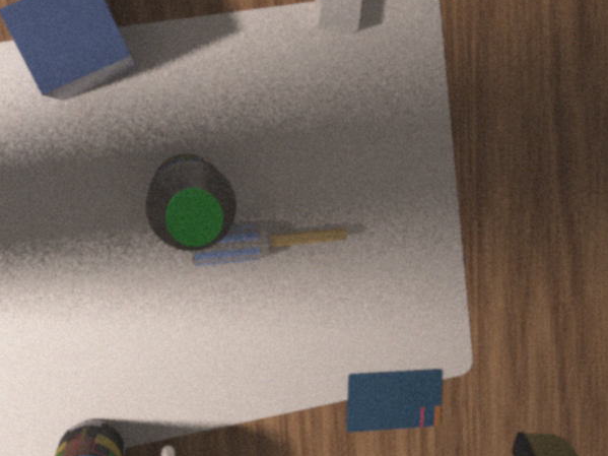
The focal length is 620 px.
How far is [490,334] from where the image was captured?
560mm

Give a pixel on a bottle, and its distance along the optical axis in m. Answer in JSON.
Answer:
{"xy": [191, 204], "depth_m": 0.322}

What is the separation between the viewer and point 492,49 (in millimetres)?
518

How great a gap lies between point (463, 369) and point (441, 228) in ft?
0.43

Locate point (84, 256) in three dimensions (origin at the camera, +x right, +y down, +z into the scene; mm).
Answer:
(-171, 22, 473)

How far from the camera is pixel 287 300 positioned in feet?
1.69

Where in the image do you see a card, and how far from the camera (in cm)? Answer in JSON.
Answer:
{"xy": [394, 399], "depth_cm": 54.8}

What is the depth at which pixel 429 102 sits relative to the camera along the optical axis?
0.51m

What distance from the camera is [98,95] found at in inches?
17.99

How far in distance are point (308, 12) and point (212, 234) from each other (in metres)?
0.23

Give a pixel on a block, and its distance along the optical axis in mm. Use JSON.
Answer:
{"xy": [67, 40], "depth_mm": 374}

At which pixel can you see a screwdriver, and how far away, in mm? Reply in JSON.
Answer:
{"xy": [257, 244], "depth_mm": 474}

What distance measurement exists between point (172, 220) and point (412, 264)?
0.27 meters

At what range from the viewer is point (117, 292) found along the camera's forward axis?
1.584 ft

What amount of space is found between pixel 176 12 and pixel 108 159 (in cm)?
12.2

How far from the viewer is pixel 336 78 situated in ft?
1.62

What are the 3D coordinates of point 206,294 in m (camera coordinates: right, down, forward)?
(-0.079, 0.054, 0.498)

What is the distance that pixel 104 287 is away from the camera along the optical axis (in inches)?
18.90
